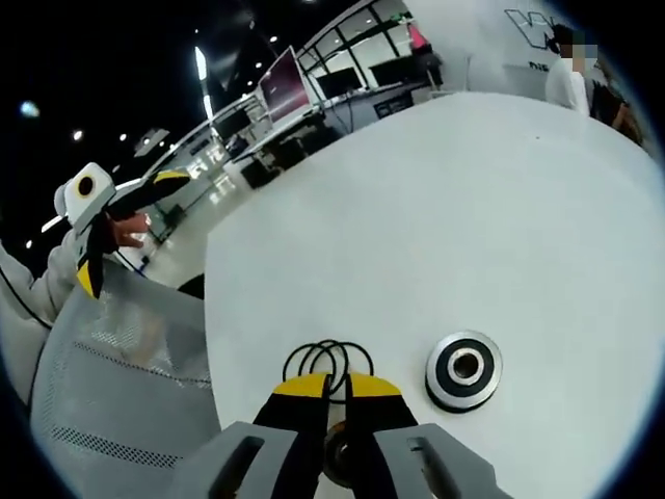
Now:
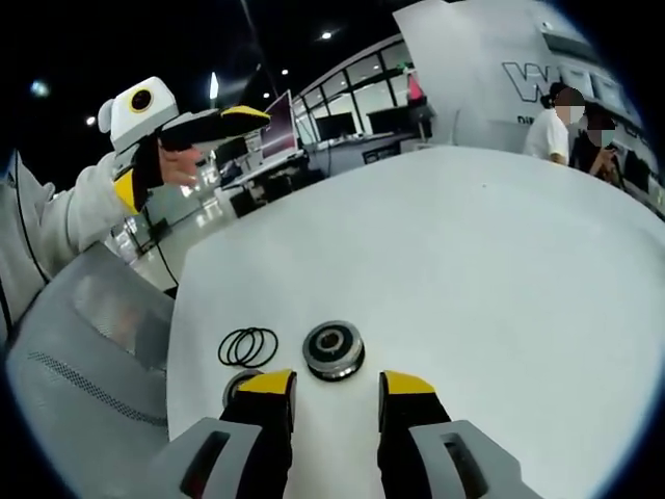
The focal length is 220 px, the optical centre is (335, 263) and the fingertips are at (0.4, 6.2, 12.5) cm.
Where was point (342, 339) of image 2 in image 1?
[479, 364]
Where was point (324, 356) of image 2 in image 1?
[460, 390]
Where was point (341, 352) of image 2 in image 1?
[481, 386]
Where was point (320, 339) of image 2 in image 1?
[447, 366]
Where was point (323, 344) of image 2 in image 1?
[456, 374]
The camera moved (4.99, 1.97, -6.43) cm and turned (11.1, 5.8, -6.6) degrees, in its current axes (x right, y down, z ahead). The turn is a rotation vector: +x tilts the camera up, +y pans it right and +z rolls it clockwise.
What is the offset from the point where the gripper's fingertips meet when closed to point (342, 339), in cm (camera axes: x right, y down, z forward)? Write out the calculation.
In image 1: (479, 364)
Lens distortion: too large to triangulate
Depth by eye ≈ 14.2 cm
Right of the camera ≈ 0.5 cm
Down from the camera ≈ 5.1 cm
Offset = (right, down, depth) − fingertips = (0.5, 5.1, 14.2) − (0.4, 6.2, 12.5) = (0.1, -1.1, 1.7) cm
Would the fingertips close on that exact spot? no
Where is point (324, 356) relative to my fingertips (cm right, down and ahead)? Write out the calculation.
In image 1: (460, 390)
Lens distortion: too large to triangulate
Depth by eye ≈ 13.5 cm
Right of the camera ≈ -0.7 cm
Down from the camera ≈ 6.1 cm
Offset = (right, down, depth) − fingertips = (-0.7, 6.1, 13.5) − (0.4, 6.2, 12.5) = (-1.1, -0.1, 1.0) cm
Would the fingertips close on that exact spot? maybe
